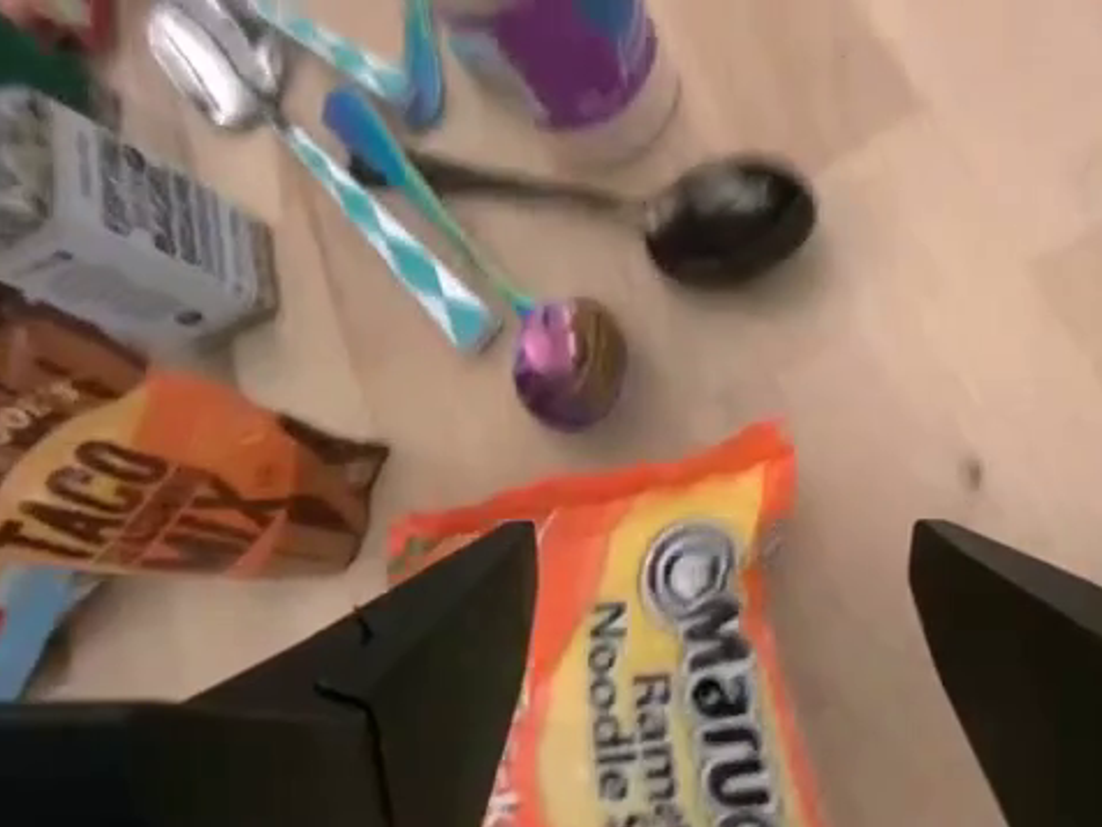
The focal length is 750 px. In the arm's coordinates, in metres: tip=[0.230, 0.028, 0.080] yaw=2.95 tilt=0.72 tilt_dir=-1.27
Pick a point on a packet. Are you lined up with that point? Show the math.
Packet: pixel (98, 464)
Spot straight below the gripper: (824, 582)
Gap right in the image: about -0.133 m
Gap up in the image: about 0.021 m
Image right, in the arm's axes = (cos(yaw), sin(yaw)) = (cos(2.95), sin(2.95)) = (-0.982, 0.190)
Image up, in the arm's axes = (-sin(yaw), cos(yaw)) = (-0.190, -0.982)
Move = gap right * image right + gap up * image up = -0.133 * (-0.982, 0.190) + 0.021 * (-0.190, -0.982) = (0.127, -0.046) m
Target = tip + move = (0.230, 0.028) + (0.127, -0.046) = (0.357, -0.018) m
Distance to move = sqrt(0.127^2 + (-0.046)^2) = 0.135 m
Lined up (within 0.02 m)? 0.135 >= 0.02, so no
